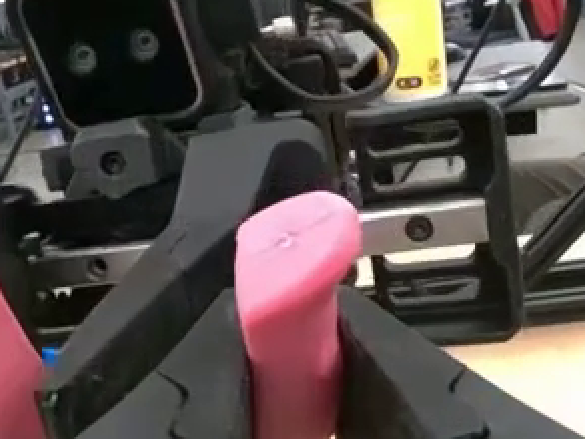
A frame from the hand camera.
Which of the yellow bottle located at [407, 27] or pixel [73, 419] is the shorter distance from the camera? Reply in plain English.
Pixel [73, 419] is closest.
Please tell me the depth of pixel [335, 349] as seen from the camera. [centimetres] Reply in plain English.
About 9.0 centimetres from the camera.
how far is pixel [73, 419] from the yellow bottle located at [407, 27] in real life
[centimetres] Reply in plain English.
Close to 99.9 centimetres.
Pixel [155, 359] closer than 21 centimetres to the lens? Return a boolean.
True
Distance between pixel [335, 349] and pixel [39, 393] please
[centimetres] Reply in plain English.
I'd say 4.4 centimetres.
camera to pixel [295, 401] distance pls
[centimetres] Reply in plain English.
9.2 centimetres or so.
